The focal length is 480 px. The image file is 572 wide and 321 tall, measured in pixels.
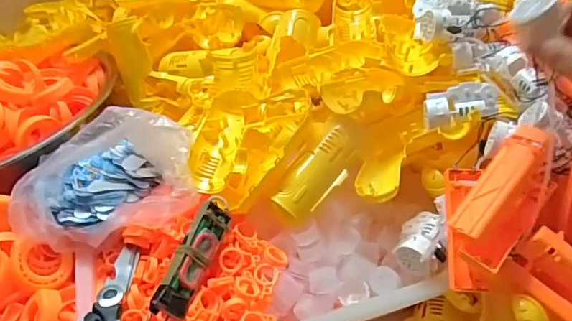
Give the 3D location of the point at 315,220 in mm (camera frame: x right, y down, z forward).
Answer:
(29, 60, 479)

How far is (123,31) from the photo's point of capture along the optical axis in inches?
24.79

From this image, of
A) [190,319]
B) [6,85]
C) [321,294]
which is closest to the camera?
[190,319]

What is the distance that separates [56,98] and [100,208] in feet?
0.68

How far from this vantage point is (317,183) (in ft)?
1.58

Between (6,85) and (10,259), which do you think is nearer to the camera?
(10,259)

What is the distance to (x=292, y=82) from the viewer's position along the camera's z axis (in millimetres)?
580

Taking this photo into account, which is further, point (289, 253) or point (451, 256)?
point (289, 253)

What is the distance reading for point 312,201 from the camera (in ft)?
1.57

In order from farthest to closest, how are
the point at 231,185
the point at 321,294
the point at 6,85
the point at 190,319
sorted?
1. the point at 6,85
2. the point at 231,185
3. the point at 321,294
4. the point at 190,319

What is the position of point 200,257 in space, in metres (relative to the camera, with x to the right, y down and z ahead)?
(-0.079, 0.089, 0.436)

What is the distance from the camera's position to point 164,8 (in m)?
0.68

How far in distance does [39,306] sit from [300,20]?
0.46 m

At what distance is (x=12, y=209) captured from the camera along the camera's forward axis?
1.463ft

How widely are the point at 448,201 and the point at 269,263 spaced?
0.18 m

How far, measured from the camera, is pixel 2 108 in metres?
0.56

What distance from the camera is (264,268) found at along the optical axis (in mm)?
459

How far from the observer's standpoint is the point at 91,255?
19.27 inches

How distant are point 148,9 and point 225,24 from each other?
12.1 cm

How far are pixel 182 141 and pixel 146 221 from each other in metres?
0.09

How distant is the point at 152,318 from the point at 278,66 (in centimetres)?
31.0

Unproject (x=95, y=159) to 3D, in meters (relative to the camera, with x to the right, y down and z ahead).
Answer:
(-0.216, -0.002, 0.536)

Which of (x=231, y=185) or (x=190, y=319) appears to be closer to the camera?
(x=190, y=319)
